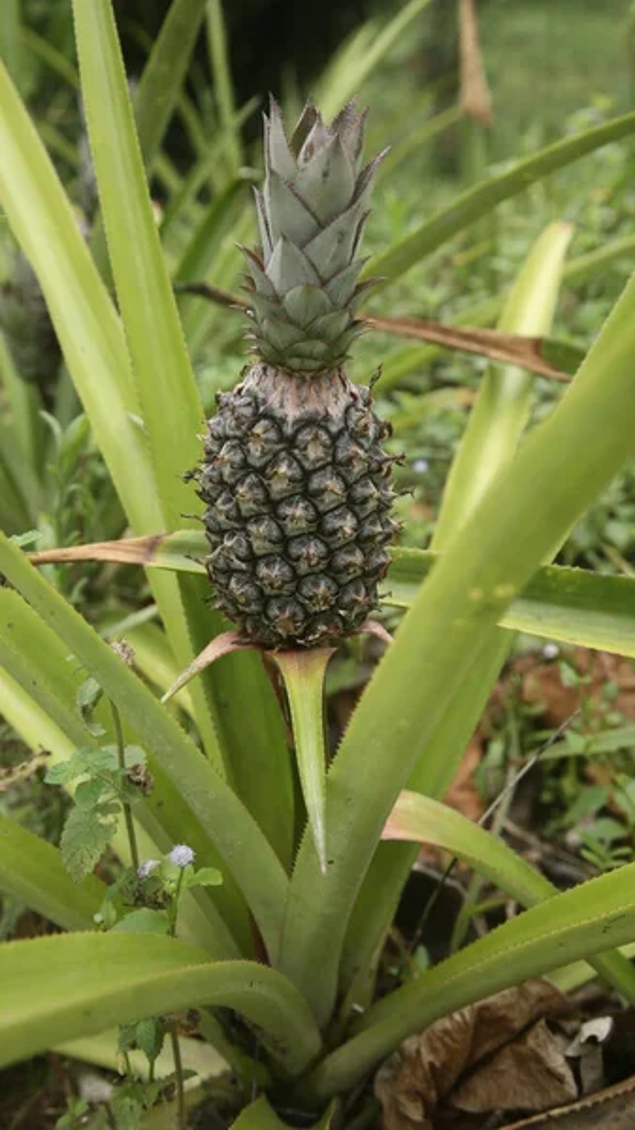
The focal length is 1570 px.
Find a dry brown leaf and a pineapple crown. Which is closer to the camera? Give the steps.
Dry brown leaf: at (521, 1076), depth ≈ 82.3 cm
Pineapple crown: at (309, 240), depth ≈ 70.6 cm
Compare the depths: 70.6 < 82.3
Closer to the camera: pineapple crown
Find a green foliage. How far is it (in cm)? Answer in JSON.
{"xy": [87, 835], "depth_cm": 70.3}
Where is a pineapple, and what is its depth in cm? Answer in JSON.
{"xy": [302, 407], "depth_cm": 74.3}
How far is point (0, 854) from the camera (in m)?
0.726
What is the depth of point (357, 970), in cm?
82.7
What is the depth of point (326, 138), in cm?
69.2
